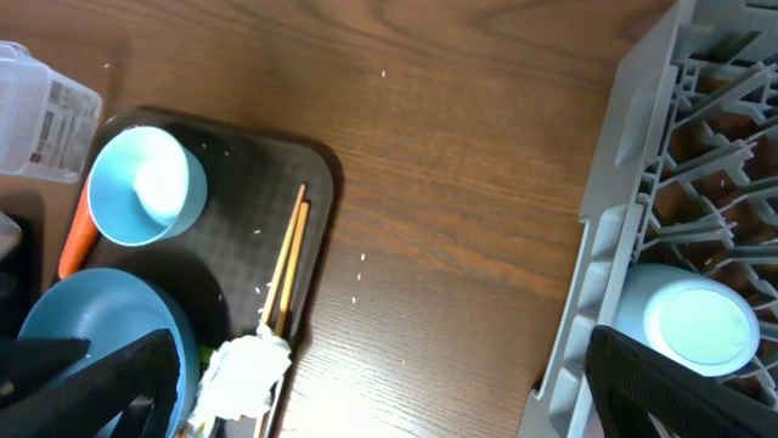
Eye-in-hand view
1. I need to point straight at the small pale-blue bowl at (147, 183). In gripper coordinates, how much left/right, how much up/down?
0.268m to the left, 0.076m down
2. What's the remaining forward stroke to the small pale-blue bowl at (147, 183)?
0.340m
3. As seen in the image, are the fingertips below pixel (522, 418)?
no
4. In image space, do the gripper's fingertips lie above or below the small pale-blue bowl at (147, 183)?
below
